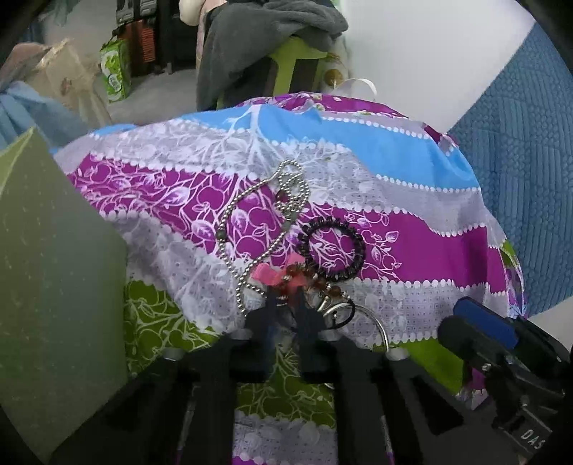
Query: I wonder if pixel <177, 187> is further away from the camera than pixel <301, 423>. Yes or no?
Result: yes
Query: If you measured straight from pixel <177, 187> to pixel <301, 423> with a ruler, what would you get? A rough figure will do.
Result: 0.18 meters
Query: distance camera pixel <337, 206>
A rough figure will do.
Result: 0.18 meters
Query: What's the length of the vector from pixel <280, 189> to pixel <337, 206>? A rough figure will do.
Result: 0.05 meters
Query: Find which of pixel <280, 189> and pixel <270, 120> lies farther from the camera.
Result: pixel <270, 120>
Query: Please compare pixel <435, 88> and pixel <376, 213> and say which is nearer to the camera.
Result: pixel <376, 213>
